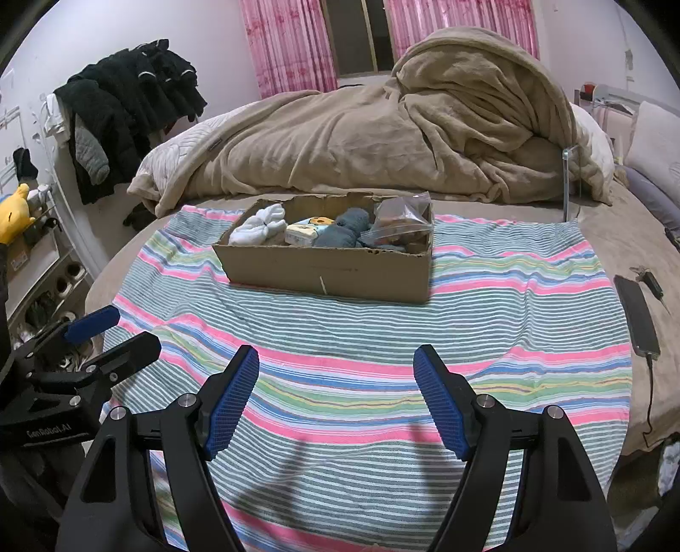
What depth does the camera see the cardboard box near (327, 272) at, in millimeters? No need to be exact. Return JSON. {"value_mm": 269}
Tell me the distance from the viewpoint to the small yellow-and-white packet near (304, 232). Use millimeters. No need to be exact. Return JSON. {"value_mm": 310}
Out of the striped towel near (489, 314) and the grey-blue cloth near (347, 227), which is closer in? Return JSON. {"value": "striped towel"}
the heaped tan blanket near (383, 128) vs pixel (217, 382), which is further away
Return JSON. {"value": "heaped tan blanket near (383, 128)"}
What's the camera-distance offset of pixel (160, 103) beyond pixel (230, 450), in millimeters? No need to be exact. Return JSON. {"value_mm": 938}
